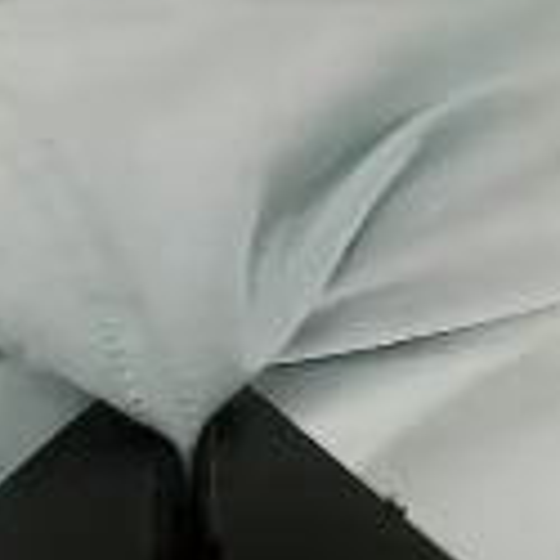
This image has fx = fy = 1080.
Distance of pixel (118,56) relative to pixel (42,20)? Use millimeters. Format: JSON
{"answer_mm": 19}

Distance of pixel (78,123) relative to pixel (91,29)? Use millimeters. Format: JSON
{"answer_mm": 21}

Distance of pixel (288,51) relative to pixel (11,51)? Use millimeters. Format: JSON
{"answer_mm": 64}

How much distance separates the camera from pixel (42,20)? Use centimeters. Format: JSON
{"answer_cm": 23.3}

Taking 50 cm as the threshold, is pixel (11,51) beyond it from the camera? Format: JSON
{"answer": false}

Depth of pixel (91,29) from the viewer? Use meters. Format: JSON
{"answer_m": 0.237}

